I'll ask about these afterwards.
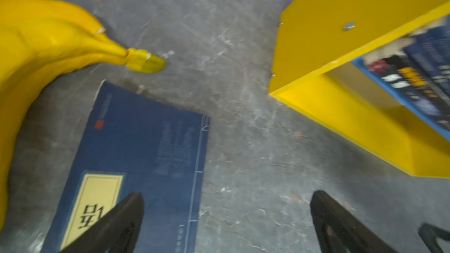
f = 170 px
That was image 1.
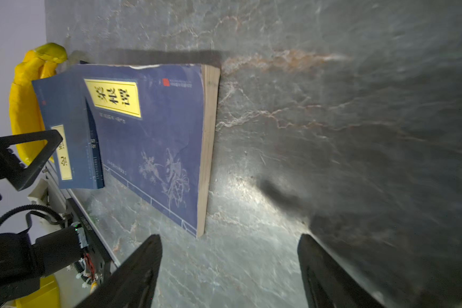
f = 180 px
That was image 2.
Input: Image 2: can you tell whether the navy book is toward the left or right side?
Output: left
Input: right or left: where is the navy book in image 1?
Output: left
